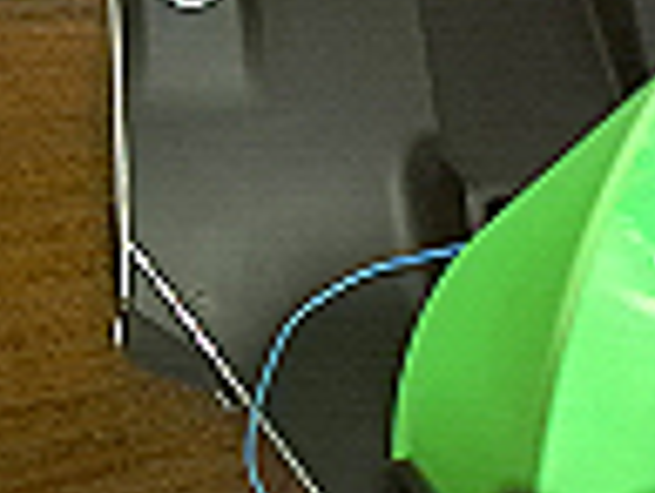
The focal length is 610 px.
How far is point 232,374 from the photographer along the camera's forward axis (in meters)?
0.383

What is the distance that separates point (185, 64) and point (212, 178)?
84 millimetres

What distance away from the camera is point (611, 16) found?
519 mm

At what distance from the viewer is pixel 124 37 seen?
40.9 centimetres

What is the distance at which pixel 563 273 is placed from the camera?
0.123 metres

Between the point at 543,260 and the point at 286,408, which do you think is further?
the point at 286,408

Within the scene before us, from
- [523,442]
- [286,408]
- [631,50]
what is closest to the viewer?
[523,442]

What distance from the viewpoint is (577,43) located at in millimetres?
523

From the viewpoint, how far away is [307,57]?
43.5 centimetres

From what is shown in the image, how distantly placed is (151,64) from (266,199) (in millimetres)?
121

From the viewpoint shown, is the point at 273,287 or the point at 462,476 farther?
the point at 273,287

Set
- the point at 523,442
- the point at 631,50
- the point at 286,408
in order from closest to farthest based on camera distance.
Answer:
the point at 523,442 < the point at 286,408 < the point at 631,50

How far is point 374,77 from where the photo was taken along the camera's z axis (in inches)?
17.41

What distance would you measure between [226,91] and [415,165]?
0.467 feet

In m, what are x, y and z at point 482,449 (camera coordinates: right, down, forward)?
(0.033, 0.044, 0.134)

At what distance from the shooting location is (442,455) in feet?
0.484

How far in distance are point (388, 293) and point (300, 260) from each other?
0.206 ft

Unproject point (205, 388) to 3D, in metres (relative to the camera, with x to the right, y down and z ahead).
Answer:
(-0.078, 0.091, 0.395)

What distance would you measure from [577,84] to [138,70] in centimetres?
35.5

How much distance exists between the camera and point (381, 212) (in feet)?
1.387

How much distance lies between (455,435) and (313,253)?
270 millimetres

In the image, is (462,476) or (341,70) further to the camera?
(341,70)

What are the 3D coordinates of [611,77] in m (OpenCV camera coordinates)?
(0.241, -0.144, 0.519)
